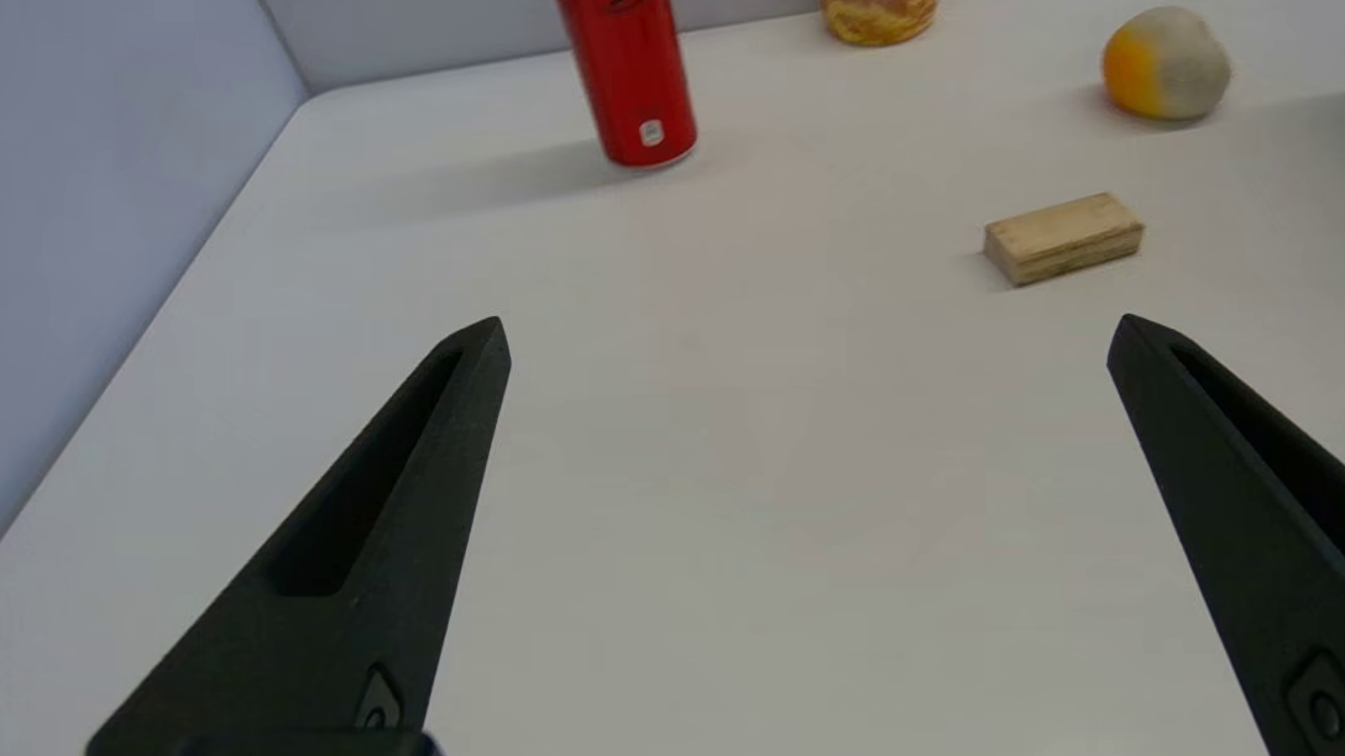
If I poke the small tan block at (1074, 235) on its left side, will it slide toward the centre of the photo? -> no
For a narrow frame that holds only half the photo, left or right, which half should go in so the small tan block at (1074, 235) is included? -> right
